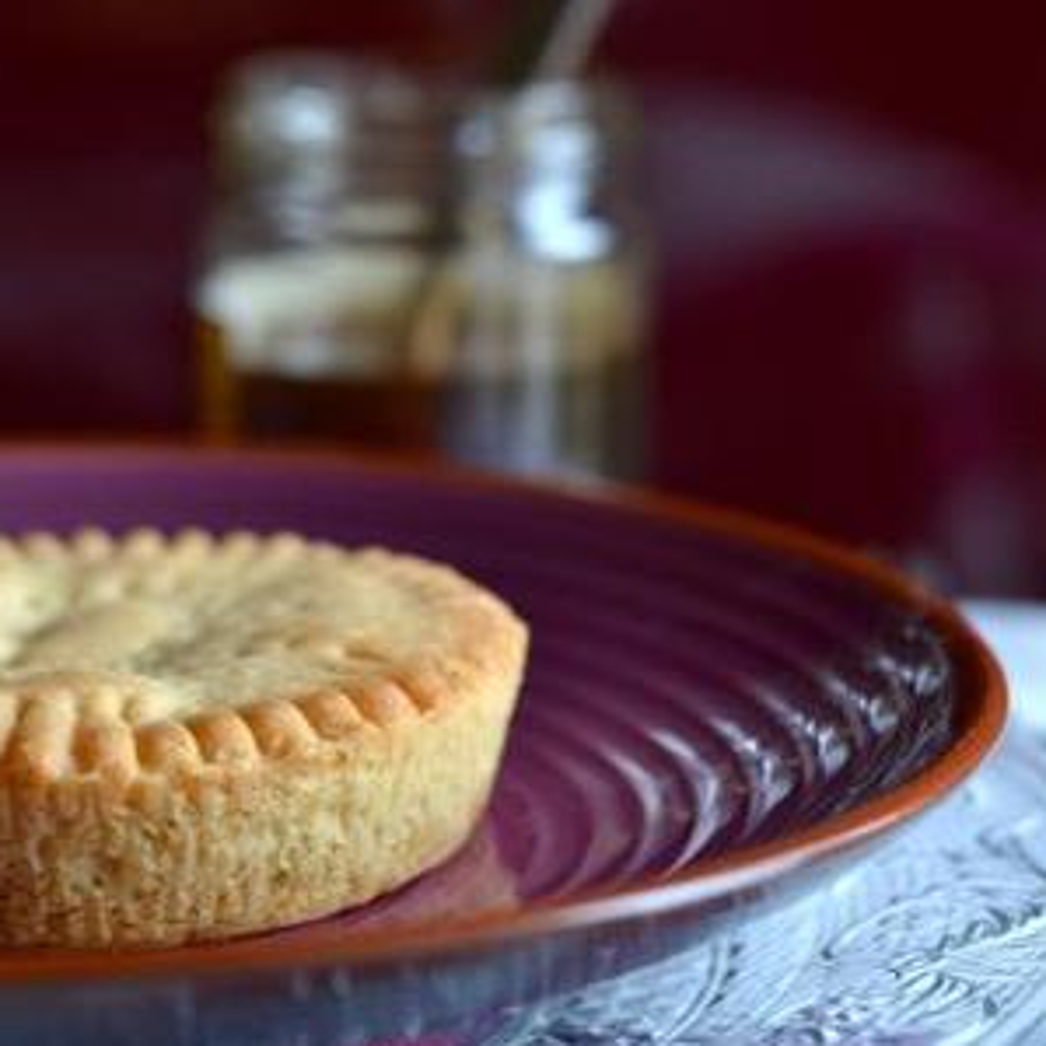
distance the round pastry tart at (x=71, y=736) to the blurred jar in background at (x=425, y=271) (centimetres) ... 19.9
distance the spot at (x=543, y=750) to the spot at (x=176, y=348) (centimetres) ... 24.2
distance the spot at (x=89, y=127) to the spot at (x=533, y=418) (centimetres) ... 12.9
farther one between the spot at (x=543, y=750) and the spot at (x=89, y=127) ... spot at (x=89, y=127)
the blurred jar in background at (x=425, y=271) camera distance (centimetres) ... 67.3
